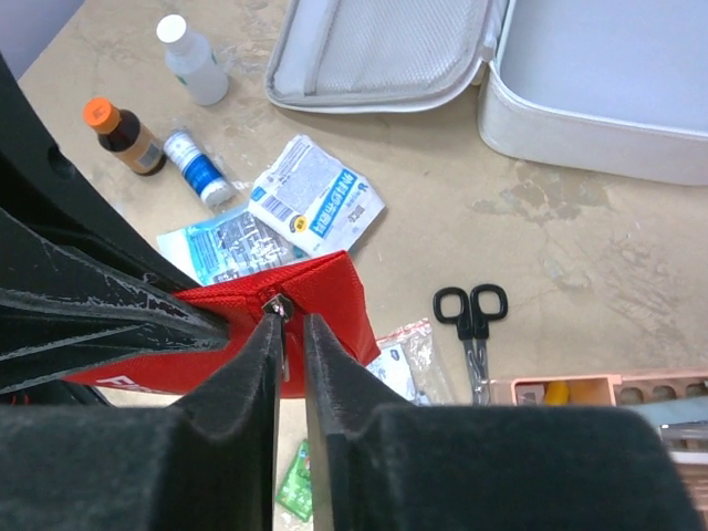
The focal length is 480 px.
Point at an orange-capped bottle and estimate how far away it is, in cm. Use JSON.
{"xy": [127, 138], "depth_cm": 45.6}
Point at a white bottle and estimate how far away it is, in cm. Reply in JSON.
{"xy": [189, 58], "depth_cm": 45.3}
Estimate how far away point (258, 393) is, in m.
0.086
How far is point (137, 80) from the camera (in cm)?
54.9
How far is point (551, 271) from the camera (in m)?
0.421
